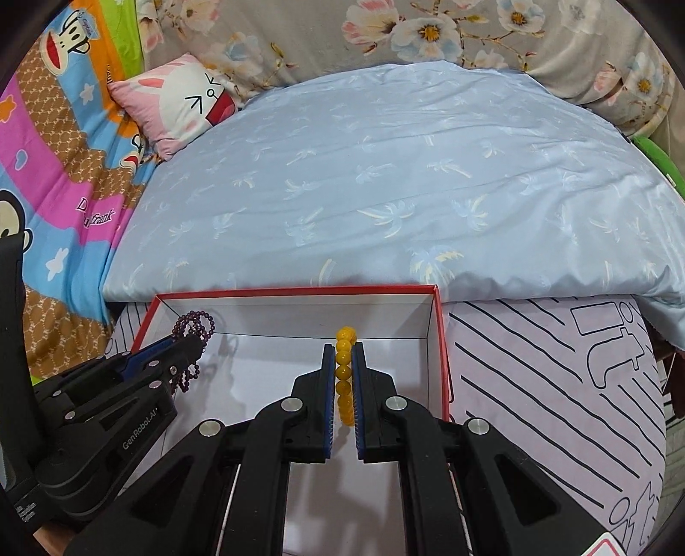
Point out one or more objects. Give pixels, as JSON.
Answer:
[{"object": "cartoon monkey blanket", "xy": [56, 171]}, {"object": "yellow bead bracelet", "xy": [344, 371]}]

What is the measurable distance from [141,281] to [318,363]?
24.7 centimetres

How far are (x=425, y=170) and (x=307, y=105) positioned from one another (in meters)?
0.446

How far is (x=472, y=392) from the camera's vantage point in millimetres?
159

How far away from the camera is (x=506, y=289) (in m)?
0.177

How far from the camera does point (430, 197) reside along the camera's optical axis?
0.235 meters

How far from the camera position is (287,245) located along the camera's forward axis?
0.236 m

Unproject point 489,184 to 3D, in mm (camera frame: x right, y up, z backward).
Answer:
(155, 110, -236)

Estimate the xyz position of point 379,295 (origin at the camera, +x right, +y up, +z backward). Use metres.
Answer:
(0.021, -0.005, -0.156)

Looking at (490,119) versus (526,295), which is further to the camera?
(490,119)

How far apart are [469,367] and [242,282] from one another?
0.193m

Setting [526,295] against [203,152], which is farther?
[203,152]

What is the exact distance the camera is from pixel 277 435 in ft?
0.199

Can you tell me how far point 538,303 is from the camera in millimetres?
183

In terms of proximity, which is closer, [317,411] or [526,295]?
[317,411]

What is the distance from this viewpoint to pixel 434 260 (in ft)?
0.619

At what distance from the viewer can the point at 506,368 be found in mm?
161

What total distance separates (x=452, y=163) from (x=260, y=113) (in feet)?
1.880
